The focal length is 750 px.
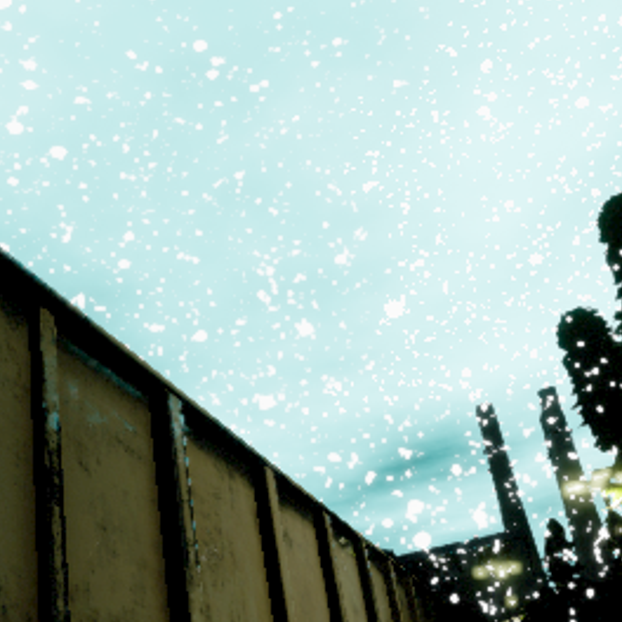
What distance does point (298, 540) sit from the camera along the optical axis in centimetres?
442

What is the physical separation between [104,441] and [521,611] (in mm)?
65268

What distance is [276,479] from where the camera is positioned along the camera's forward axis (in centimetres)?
419

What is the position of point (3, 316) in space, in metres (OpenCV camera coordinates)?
(-0.90, 0.03, 2.20)

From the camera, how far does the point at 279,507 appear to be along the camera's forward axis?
4248mm

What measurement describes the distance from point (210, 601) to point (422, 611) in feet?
21.3

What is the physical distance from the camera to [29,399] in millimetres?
2174

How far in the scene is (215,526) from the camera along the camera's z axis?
323 centimetres

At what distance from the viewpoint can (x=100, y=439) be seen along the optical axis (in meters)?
2.50

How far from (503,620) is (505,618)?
28 centimetres

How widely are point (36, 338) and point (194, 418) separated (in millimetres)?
1106

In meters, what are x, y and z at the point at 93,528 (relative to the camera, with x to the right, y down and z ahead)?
(-0.69, 0.69, 2.26)

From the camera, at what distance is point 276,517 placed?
153 inches

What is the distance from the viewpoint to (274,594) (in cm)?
362

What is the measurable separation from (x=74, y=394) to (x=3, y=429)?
1.43 ft

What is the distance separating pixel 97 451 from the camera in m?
2.46

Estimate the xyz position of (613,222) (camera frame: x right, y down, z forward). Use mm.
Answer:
(9421, -2550, 24649)

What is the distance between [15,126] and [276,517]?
3836 millimetres
